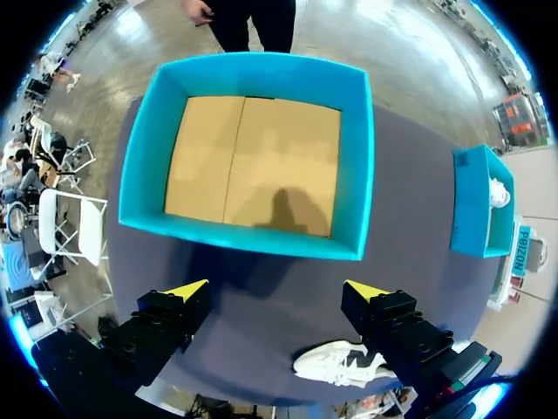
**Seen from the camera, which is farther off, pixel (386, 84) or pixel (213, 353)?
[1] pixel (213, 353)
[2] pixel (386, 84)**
[2]

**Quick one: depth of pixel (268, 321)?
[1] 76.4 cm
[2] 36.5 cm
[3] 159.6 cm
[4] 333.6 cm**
[2]

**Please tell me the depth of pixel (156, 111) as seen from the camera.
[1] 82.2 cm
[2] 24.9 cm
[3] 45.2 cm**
[2]

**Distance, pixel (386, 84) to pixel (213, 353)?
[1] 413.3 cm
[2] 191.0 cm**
[2]

